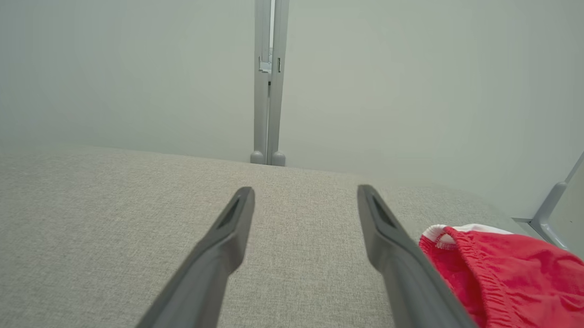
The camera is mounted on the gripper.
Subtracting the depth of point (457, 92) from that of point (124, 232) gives -39 cm.
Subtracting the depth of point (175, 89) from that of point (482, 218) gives -30 cm.
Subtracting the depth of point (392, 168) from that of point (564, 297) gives -56 cm.
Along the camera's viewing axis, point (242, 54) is 61 cm out.
